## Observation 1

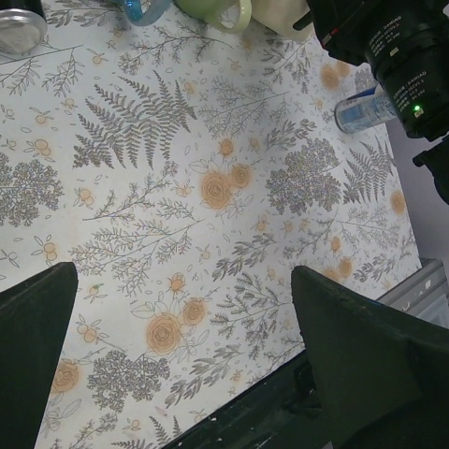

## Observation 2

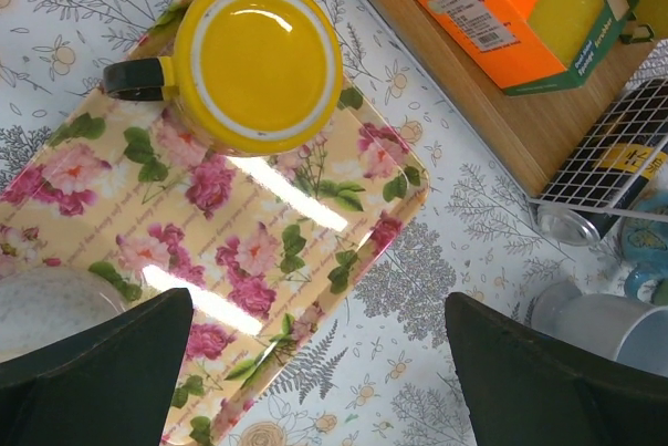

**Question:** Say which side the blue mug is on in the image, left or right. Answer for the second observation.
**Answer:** Right.

